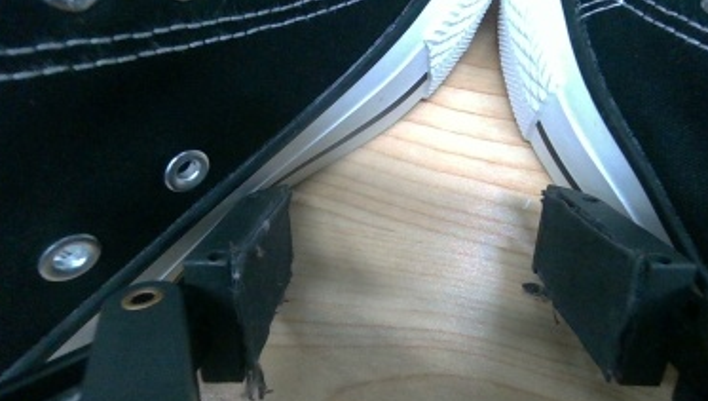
The camera is separated from the spot at pixel [175, 204] by 0.094 meters.
The spot at pixel [570, 179] has a depth from the camera of 0.096 meters.
The segment joining the spot at pixel [576, 128] and the spot at pixel [175, 204] has a length of 0.095 meters.
Of the two, the spot at pixel [621, 316] and the spot at pixel [576, 128], the farther is the spot at pixel [576, 128].
The image puts the spot at pixel [371, 312] at a depth of 0.128 meters.
